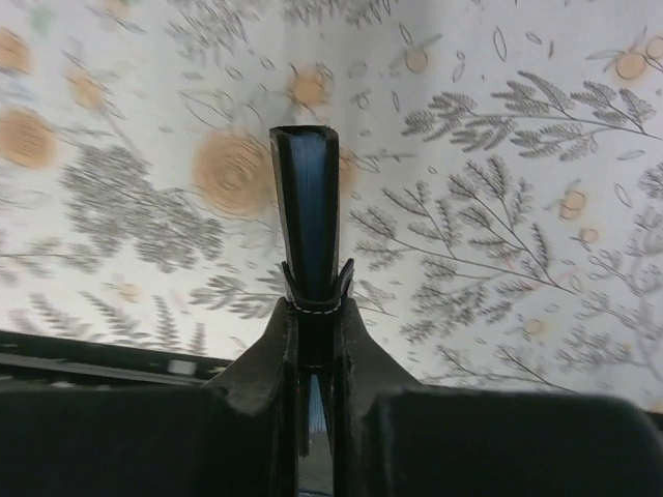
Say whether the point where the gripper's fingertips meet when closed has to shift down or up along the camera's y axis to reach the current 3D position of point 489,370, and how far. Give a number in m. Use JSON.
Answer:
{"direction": "down", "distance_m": 0.048}

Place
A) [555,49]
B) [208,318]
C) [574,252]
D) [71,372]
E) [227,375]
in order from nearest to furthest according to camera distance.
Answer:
[227,375]
[555,49]
[574,252]
[208,318]
[71,372]

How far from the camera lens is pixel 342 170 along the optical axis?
21.3 centimetres

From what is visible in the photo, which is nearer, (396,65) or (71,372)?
(396,65)

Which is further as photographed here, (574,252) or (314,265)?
(574,252)

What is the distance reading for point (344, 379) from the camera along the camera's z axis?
0.270 ft

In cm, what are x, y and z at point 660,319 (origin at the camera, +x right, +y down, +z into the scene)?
(17.1, 3.7, 23.4)

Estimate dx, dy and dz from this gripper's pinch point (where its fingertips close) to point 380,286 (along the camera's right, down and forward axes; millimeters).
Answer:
(30, 0, 86)

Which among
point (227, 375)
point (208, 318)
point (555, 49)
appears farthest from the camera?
point (208, 318)

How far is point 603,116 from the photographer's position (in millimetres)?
199

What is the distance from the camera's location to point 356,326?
0.379ft

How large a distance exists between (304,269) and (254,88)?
0.116 metres

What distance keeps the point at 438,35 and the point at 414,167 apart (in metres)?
0.056

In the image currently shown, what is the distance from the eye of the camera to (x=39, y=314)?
252 mm

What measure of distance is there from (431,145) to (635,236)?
0.360 feet

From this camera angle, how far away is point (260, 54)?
196 millimetres

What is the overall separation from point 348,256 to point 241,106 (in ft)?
0.291

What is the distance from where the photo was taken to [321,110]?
203 millimetres

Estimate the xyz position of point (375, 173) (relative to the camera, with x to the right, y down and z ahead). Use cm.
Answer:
(2.1, -3.5, 21.3)

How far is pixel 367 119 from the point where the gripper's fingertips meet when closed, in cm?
9.8

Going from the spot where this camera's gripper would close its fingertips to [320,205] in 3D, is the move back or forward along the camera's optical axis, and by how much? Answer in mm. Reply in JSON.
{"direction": "back", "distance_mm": 36}

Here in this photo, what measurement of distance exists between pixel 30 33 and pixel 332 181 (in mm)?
178

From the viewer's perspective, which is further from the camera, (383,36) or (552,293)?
(552,293)

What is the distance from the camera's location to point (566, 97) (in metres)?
0.197

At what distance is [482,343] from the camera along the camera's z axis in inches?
9.64

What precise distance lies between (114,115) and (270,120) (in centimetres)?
7.5

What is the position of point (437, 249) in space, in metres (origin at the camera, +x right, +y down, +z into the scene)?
(0.053, 0.000, 0.226)
